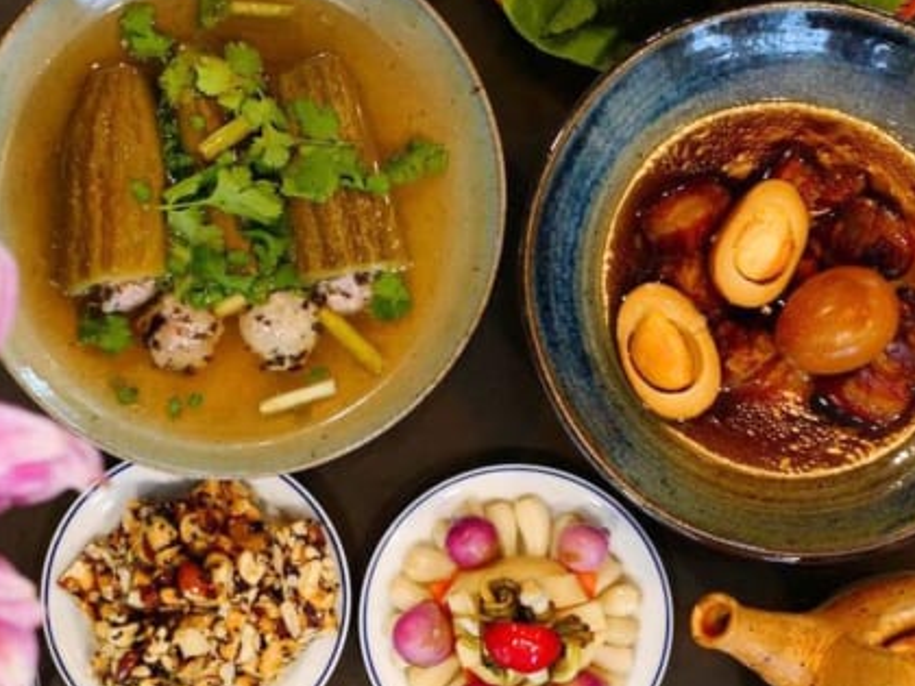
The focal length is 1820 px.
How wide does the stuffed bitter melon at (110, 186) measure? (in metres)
0.041 metres, roughly.
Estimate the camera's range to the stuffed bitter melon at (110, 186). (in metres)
About 0.721 metres.
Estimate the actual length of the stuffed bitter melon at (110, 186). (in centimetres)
9.0 centimetres.
